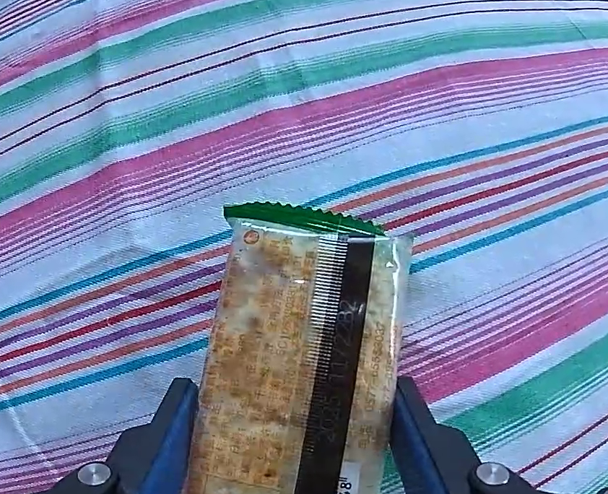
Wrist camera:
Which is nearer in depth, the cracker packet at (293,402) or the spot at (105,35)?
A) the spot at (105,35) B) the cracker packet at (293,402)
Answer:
B
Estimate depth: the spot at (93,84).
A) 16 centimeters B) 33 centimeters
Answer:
A
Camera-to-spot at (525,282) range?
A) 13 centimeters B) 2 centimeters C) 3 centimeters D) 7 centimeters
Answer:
A
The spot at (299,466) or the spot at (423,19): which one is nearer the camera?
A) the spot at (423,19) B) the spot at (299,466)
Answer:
B
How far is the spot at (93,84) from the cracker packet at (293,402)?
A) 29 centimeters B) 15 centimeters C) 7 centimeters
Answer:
B
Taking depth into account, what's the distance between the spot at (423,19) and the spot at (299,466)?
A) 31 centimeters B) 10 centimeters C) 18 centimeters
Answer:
C
